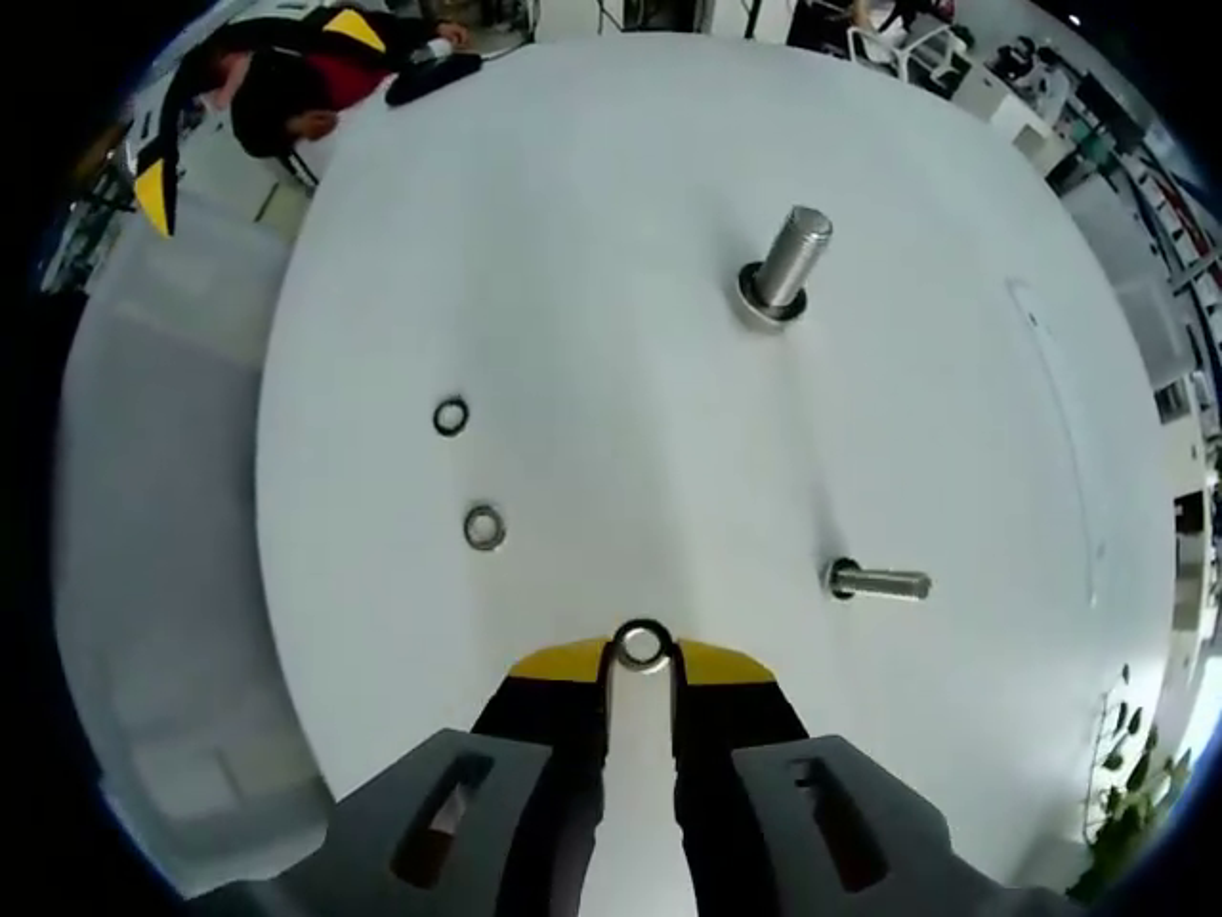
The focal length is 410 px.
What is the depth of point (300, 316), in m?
0.185
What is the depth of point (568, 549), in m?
0.159
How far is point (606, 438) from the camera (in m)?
0.169
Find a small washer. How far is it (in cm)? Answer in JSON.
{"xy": [485, 524], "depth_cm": 16.1}
